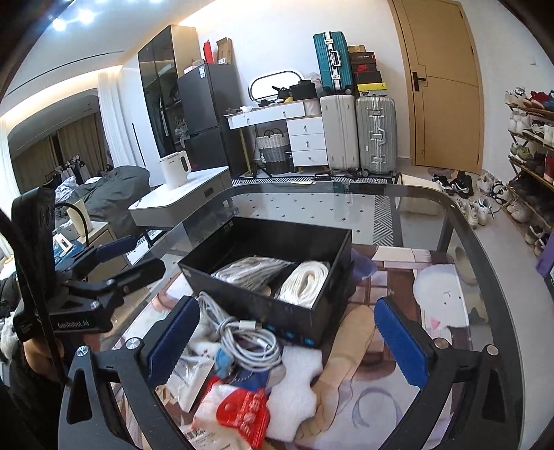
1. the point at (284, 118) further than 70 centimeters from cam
yep
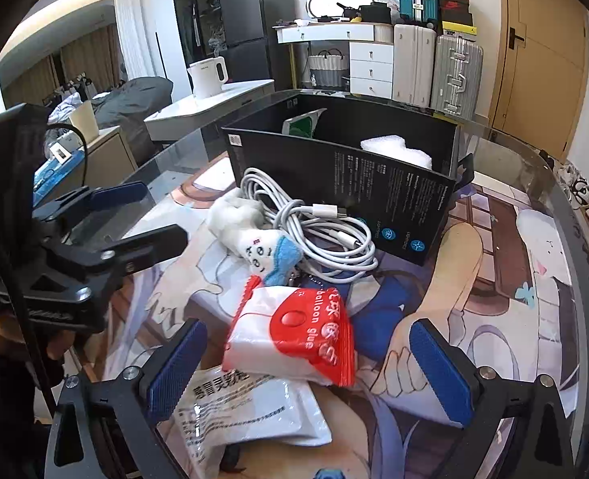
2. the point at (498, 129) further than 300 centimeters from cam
nope
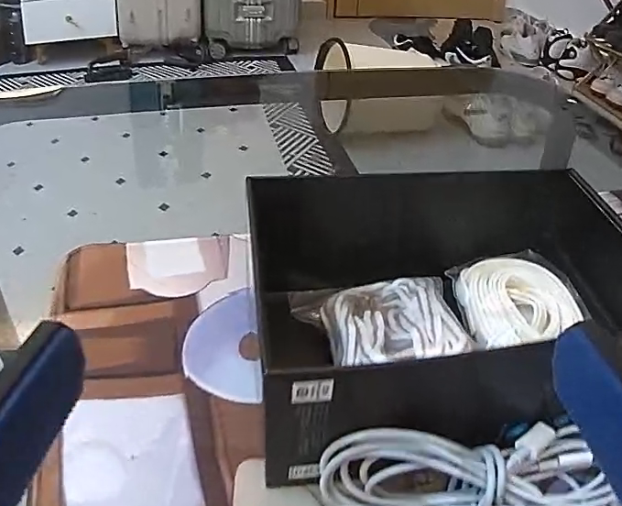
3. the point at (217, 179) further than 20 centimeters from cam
yep
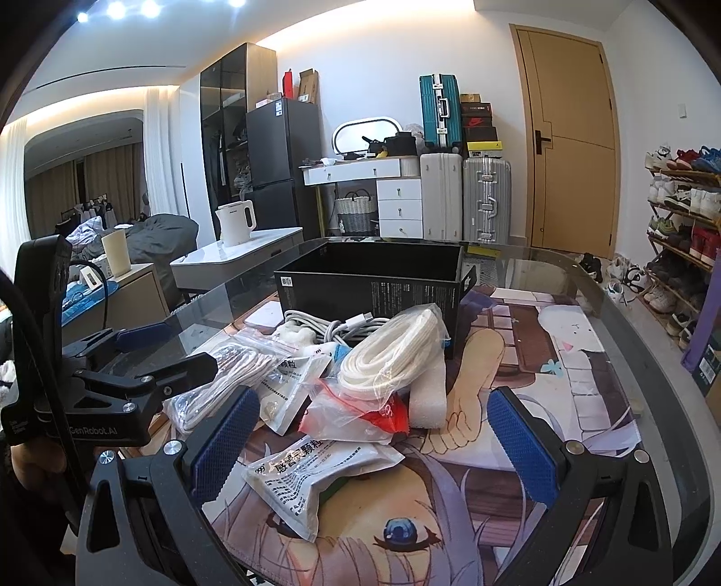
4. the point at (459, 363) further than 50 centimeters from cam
nope
